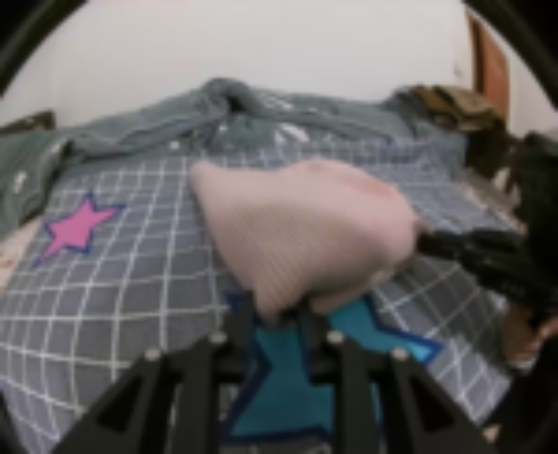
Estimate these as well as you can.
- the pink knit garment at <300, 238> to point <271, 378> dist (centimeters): 8.4
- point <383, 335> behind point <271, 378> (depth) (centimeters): 2.2
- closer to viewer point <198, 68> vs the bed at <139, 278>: bed at <139, 278>
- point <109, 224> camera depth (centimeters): 23.4
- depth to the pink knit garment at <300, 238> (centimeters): 12.0
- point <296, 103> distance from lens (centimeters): 52.1
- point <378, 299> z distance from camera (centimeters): 15.5
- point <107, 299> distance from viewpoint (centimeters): 13.7
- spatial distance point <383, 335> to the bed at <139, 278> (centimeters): 20.5
